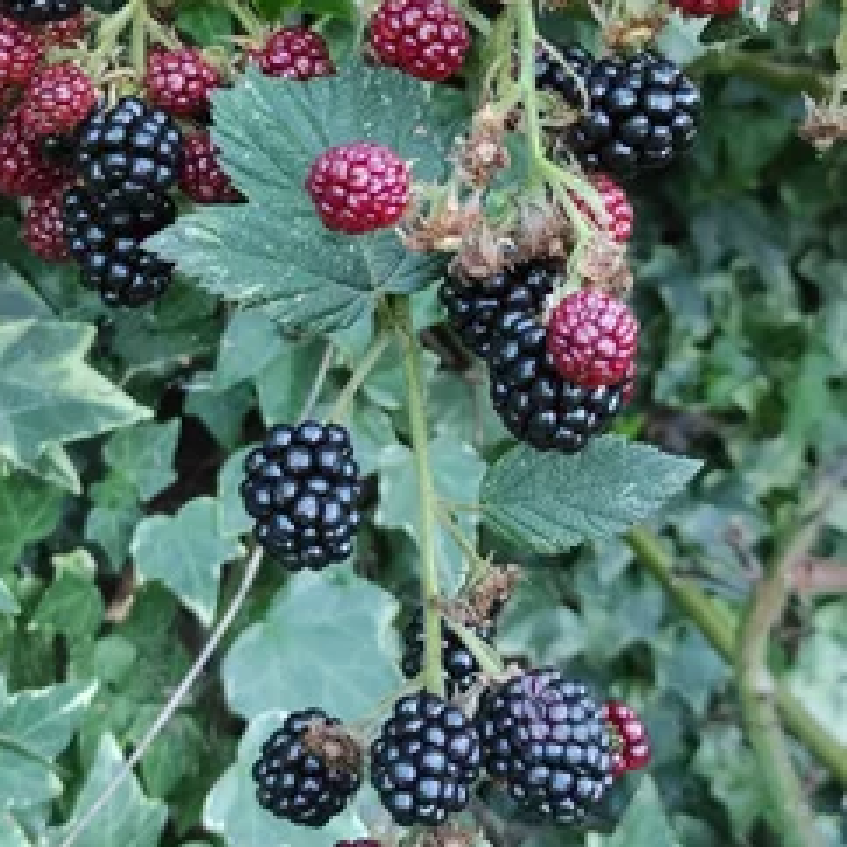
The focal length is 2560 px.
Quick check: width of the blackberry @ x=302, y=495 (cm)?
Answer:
Approximately 1.6 cm.
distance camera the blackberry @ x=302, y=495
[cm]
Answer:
Somewhere near 35.7 cm.
